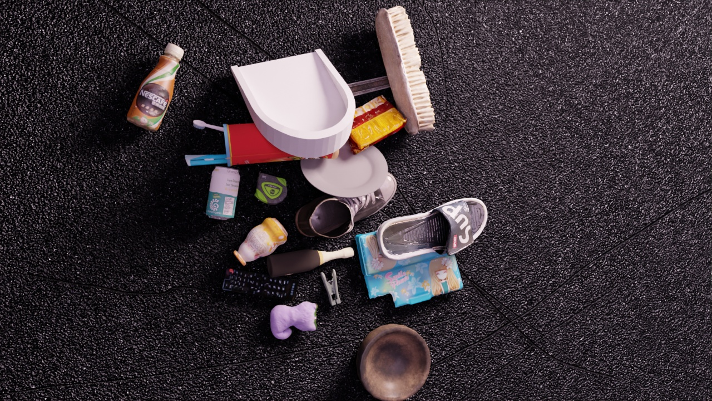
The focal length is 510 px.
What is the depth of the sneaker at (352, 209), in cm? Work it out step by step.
Edge pixels: (295, 224), (396, 189)
True size across the view: about 22.0 cm
Apparent size = sqrt((396 - 295)^2 + (224 - 189)^2) = 107 px
Distance from the camera = focal length * true size / apparent size = 510 * 22.0 / 107 = 104.9 cm
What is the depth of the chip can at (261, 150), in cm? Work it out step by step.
Edge pixels: (229, 164), (306, 157)
True size across the view: about 15.0 cm
Apparent size = sqrt((306 - 229)^2 + (164 - 157)^2) = 77 px
Distance from the camera = focal length * true size / apparent size = 510 * 15.0 / 77 = 99.4 cm
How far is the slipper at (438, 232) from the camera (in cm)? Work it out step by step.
Edge pixels: (379, 249), (487, 216)
True size across the view: about 24.4 cm
Apparent size = sqrt((487 - 379)^2 + (249 - 216)^2) = 113 px
Distance from the camera = focal length * true size / apparent size = 510 * 24.4 / 113 = 110.1 cm
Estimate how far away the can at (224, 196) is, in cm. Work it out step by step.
Edge pixels: (227, 167), (219, 219)
True size across the view: about 10.5 cm
Apparent size = sqrt((227 - 219)^2 + (219 - 167)^2) = 53 px
Distance from the camera = focal length * true size / apparent size = 510 * 10.5 / 53 = 101.0 cm
